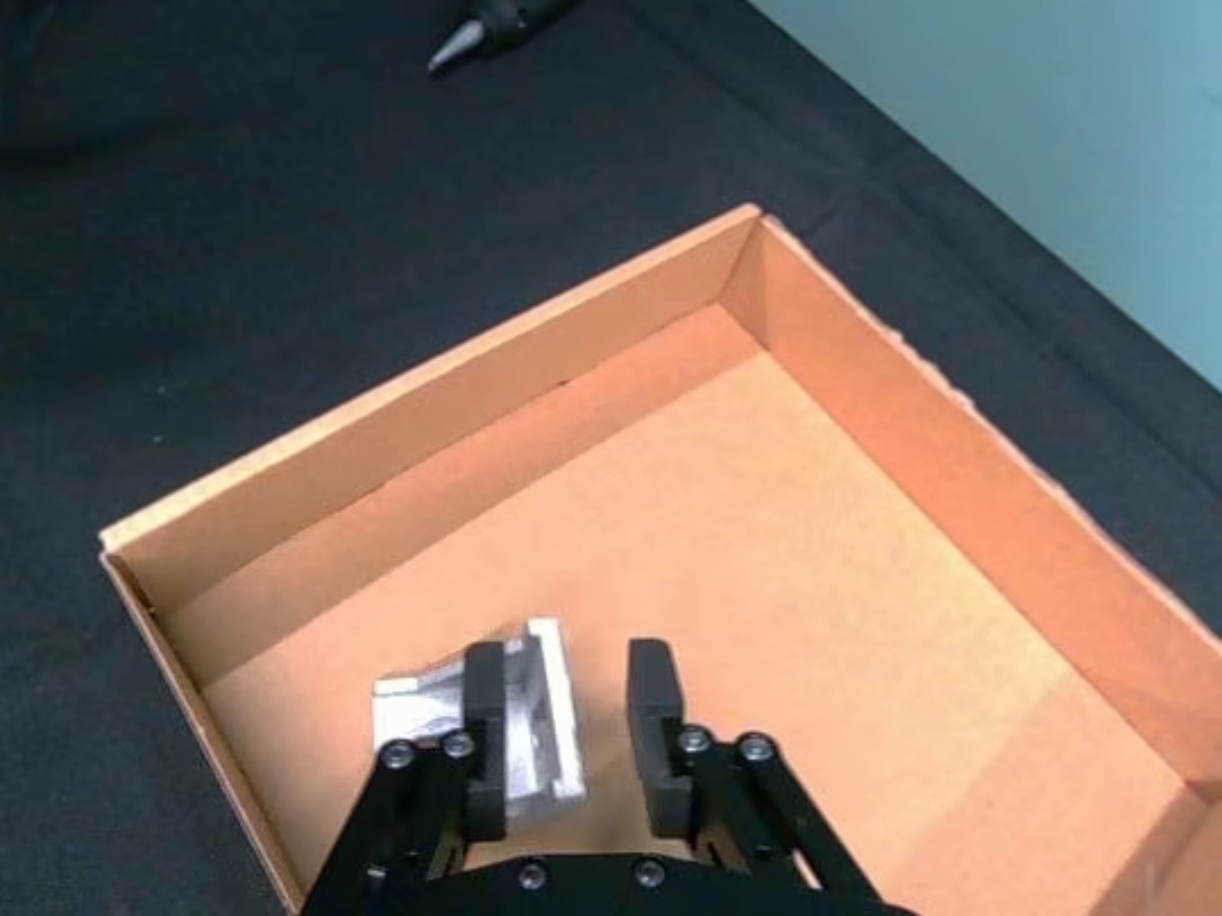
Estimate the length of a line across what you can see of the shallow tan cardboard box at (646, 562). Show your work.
True span ≈ 24.2 cm
Edges: (105, 562), (1134, 562)
Apparent span = 1134 − 105 = 1029 px
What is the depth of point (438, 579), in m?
0.23
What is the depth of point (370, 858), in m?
0.12
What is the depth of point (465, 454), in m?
0.25
